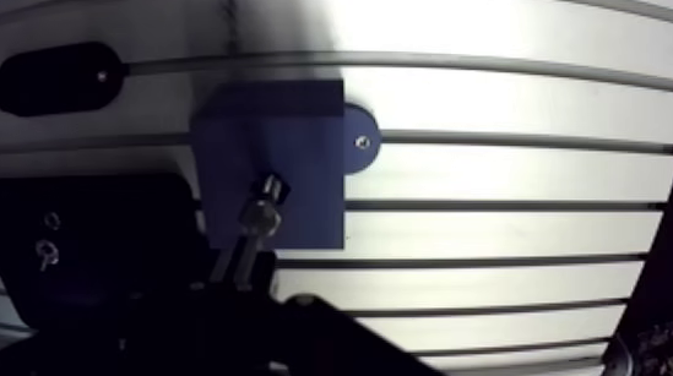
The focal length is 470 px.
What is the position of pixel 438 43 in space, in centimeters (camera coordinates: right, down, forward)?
(6.0, -8.6, 26.5)

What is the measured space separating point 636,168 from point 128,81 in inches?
14.32

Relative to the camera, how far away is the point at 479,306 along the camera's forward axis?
0.362m

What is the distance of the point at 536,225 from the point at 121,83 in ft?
0.999

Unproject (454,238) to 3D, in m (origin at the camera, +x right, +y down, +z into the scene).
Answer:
(0.085, 0.036, 0.330)

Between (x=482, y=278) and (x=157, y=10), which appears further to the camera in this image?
(x=482, y=278)

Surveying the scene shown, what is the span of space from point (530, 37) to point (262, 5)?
161mm

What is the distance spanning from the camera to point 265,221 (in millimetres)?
198

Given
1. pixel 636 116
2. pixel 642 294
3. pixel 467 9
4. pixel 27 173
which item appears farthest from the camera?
pixel 642 294

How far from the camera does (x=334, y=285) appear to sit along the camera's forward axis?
1.153 feet

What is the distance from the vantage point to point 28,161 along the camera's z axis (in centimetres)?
30.2

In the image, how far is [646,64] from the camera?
0.863 feet

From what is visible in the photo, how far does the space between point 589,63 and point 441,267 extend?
183 mm

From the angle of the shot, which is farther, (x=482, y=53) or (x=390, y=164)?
(x=390, y=164)

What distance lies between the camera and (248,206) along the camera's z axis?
0.201 meters

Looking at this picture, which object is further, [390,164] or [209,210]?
[390,164]

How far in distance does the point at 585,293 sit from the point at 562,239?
2.79 inches

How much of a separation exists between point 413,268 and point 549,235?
0.354ft

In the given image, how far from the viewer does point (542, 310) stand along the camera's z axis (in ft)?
1.204

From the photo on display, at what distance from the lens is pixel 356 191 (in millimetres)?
313

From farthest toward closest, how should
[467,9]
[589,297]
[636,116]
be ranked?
[589,297]
[636,116]
[467,9]

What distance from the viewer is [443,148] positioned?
0.977 ft

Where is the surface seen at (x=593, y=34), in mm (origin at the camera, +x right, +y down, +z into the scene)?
(164, -99, 257)
